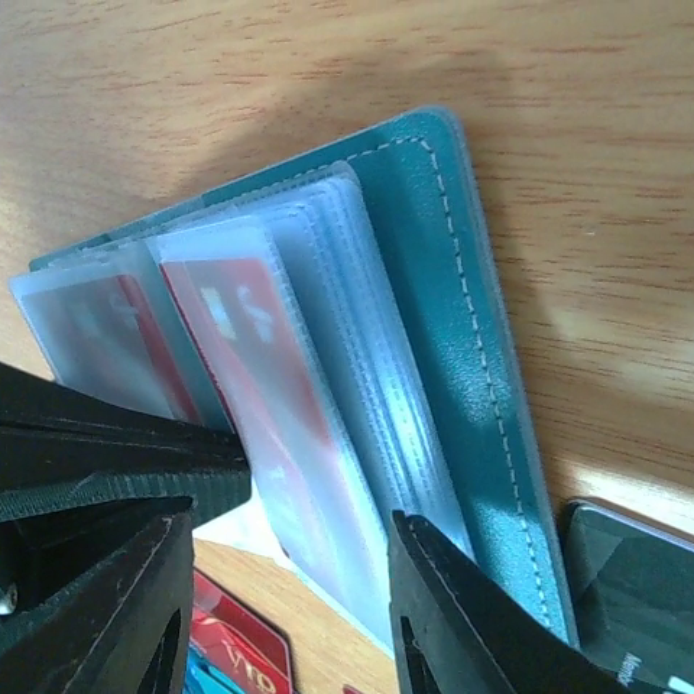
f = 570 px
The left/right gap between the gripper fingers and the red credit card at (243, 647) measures 0.02 m left.
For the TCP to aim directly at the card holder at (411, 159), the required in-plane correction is 0.02 m right and 0.06 m up.
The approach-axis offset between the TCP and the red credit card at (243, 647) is 0.07 m.
